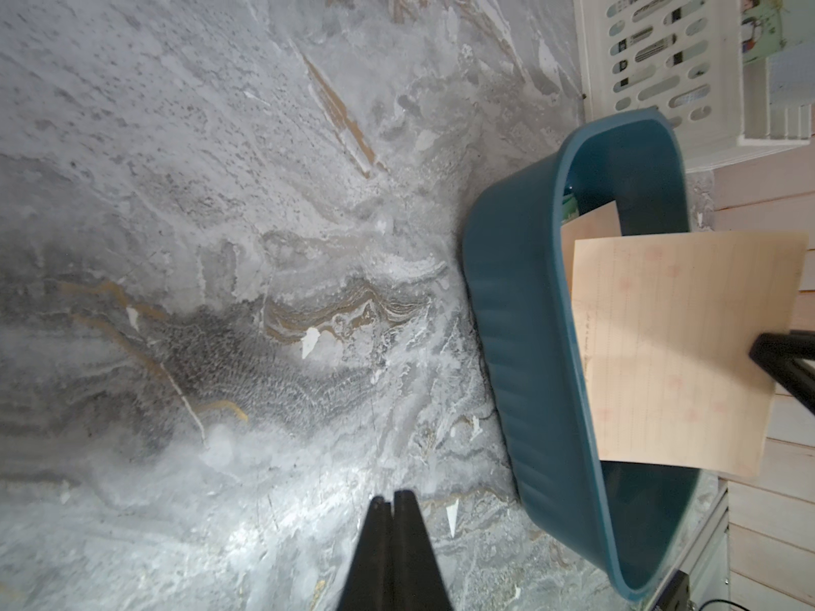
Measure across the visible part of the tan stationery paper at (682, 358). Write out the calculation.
Real size ≈ 12.7 cm
Opposite edges: (676, 465), (691, 233)
Size in pixels = √((691 − 676)² + (465 − 233)²) = 232 px
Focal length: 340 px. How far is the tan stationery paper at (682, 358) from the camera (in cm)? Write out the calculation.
Distance = focal length × real size ÷ size in pixels = 340 × 12.7 ÷ 232 = 18.6 cm
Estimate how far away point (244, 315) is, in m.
0.132
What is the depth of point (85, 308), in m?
0.106
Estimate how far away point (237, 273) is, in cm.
13.1
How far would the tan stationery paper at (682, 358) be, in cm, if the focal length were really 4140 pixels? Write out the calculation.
Distance = focal length × real size ÷ size in pixels = 4140 × 12.7 ÷ 232 = 226.6 cm
